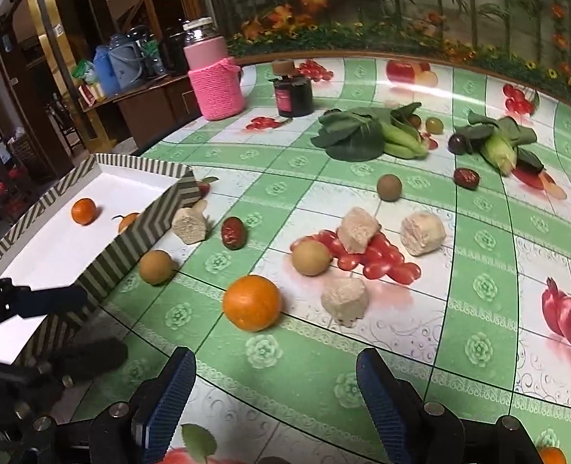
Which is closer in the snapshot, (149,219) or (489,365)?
(489,365)

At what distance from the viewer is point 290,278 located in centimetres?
19.5

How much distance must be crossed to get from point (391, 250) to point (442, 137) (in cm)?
23.6

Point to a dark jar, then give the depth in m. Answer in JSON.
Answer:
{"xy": [292, 92], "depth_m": 0.391}

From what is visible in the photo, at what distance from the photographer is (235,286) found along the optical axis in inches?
6.30

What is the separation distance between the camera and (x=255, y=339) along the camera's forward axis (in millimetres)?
164

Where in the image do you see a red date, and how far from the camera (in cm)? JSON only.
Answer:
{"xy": [232, 233], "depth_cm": 21.9}

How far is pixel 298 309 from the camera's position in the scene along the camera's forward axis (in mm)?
176

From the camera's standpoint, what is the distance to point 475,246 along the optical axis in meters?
0.192

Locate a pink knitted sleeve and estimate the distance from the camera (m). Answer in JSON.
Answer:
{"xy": [216, 81], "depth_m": 0.416}

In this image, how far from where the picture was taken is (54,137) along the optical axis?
2658mm

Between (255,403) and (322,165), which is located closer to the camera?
(255,403)

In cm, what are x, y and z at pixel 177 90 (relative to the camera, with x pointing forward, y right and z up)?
(127.9, -53.3, 74.4)

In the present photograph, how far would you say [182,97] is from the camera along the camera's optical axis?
131.5cm

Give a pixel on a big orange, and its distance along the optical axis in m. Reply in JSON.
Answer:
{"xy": [252, 302], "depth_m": 0.152}

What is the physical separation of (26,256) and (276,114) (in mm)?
424

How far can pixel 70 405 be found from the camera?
0.134 meters

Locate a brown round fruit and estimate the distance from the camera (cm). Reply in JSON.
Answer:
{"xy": [389, 186], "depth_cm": 23.0}

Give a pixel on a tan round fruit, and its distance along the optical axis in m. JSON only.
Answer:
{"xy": [156, 267], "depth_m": 0.198}

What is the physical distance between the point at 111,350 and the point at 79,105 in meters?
2.313

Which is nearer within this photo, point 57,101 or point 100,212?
point 100,212

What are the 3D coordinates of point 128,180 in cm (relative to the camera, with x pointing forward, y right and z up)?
(33.7, -20.3, 7.4)

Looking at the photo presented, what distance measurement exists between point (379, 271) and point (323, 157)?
0.539 ft
